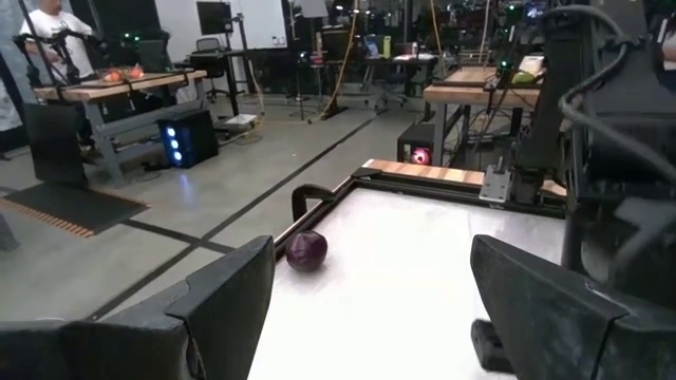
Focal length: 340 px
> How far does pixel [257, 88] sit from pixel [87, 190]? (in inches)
approx 119.9 in
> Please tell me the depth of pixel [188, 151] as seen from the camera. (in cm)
The depth is 339.0 cm.
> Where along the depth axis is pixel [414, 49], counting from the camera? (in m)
3.617 m.
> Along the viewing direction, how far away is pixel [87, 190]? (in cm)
About 304.7 cm.
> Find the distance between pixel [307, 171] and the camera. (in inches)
Its depth is about 124.2 in.
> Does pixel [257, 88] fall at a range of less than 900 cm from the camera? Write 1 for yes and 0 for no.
1
